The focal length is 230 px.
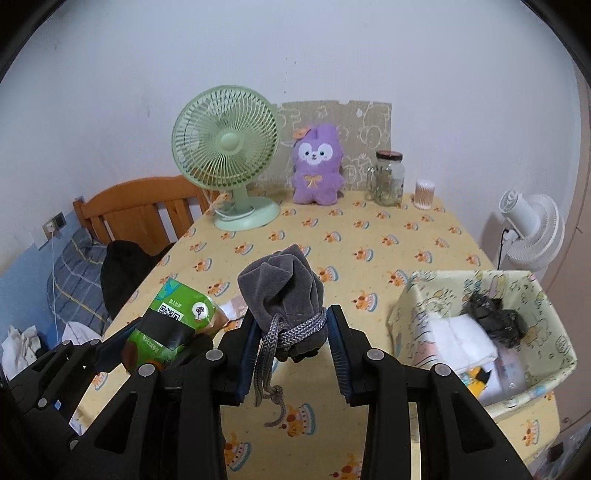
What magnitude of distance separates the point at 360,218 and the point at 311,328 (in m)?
0.464

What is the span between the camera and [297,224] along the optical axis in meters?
0.520

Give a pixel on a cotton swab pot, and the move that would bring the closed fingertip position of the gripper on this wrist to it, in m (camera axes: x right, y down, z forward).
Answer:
[422,193], offset (0.346, -0.200, 0.399)

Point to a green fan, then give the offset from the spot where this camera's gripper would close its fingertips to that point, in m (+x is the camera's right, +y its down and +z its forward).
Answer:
(228, 156), offset (-0.123, -0.221, 0.258)

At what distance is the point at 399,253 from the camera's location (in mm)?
398

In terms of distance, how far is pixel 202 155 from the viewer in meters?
0.376

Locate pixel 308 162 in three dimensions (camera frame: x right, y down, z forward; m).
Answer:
(0.039, -0.238, 0.558)

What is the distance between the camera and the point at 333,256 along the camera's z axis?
1.350 ft

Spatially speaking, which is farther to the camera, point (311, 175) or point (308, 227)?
point (311, 175)

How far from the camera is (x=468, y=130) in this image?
0.481 meters

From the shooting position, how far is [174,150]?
0.357m

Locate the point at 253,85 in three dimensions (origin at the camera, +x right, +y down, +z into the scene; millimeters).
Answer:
(-118, -492, 521)

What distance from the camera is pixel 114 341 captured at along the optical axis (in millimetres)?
104

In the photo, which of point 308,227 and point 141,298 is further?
point 308,227

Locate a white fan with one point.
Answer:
(532, 229)

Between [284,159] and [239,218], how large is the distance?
0.846ft

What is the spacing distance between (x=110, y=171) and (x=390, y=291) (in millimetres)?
1110

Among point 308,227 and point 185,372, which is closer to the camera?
point 185,372

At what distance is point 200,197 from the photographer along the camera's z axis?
722mm

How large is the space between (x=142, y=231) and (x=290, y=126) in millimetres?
756

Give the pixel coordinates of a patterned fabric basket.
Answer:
[550,325]

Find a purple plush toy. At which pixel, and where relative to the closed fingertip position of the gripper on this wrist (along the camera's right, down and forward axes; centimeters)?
[317,165], offset (6.0, -26.4, 42.2)

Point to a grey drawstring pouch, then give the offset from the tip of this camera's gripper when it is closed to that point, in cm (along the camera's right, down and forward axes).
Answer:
(284, 295), offset (-0.5, -1.7, -2.4)
